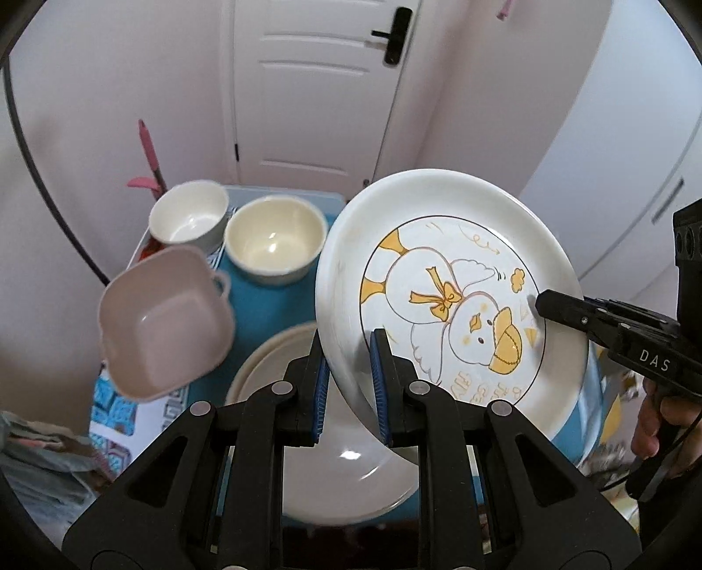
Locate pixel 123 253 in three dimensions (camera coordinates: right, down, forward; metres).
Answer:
(-0.615, -0.074, 0.537)

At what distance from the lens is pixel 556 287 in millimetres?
163

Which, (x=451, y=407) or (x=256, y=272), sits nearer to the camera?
(x=451, y=407)

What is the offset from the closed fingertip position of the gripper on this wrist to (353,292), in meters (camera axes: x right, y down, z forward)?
(0.002, -0.029, 0.011)

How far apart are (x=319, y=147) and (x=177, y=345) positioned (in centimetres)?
108.5

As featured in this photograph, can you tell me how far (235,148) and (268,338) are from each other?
114.4cm

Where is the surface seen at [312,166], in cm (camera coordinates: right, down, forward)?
(-17.4, -53.6, 118.3)

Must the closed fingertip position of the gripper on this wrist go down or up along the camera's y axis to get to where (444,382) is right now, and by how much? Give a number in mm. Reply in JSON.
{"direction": "down", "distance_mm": 23}

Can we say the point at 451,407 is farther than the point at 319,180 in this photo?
No

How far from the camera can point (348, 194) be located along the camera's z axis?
4.342ft

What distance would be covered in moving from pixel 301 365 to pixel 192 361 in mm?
200

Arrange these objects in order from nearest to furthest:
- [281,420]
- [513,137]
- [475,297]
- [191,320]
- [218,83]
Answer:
[281,420] < [475,297] < [191,320] < [513,137] < [218,83]

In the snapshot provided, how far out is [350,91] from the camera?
863 millimetres

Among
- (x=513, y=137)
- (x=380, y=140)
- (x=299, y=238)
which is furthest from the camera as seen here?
(x=380, y=140)

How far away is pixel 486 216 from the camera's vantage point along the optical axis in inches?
6.62

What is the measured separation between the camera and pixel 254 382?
222 mm

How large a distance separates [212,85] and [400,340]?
1.11 meters

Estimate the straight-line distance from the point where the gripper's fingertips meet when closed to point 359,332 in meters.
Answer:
0.01

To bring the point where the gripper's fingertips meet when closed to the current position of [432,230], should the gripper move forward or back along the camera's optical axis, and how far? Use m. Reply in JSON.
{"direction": "forward", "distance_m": 0.032}

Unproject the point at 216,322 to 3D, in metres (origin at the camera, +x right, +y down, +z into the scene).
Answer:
(-0.137, 0.043, 0.253)

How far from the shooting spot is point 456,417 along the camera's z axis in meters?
0.06

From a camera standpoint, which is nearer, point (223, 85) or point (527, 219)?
point (527, 219)

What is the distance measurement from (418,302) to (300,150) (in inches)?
45.49

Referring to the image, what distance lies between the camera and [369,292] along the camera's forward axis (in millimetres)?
145

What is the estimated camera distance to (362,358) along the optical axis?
0.421 ft

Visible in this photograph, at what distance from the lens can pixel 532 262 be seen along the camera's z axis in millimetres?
172

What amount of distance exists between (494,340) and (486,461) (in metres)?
0.11
